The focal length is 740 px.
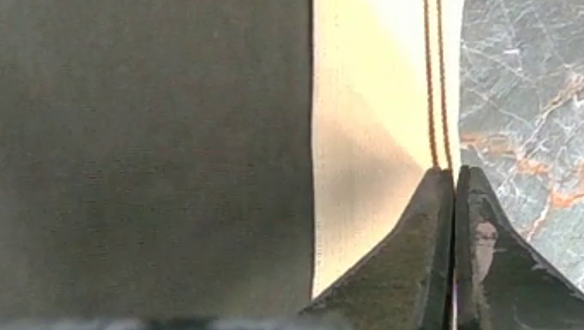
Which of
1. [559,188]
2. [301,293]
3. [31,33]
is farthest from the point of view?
[559,188]

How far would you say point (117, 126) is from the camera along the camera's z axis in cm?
15.4

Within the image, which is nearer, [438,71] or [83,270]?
[83,270]

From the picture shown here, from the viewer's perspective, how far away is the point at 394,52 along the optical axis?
17.1 centimetres

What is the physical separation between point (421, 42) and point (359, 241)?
49 millimetres

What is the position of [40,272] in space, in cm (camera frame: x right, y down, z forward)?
(-4.5, 1.9, 15.3)

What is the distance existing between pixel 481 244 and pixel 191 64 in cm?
7.9

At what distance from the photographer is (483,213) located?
0.114m

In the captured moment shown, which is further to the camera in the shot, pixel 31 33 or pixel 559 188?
pixel 559 188

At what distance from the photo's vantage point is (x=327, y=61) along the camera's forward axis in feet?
0.547

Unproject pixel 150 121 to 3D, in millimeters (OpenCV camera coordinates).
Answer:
(-27, -9, 156)

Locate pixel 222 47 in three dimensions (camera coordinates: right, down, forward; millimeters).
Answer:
(-14, -24, 159)

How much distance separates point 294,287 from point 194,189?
3.1cm

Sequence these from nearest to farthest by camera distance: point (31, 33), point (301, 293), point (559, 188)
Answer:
point (31, 33) < point (301, 293) < point (559, 188)

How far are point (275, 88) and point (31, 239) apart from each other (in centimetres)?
5.4

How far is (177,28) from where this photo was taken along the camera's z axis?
0.511 ft

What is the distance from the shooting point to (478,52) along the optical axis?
0.593 ft

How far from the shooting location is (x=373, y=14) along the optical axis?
6.63 inches

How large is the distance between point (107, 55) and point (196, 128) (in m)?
0.022

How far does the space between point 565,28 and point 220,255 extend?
4.17 inches

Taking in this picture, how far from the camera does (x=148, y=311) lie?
6.27 inches

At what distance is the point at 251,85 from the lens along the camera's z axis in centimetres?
16.2
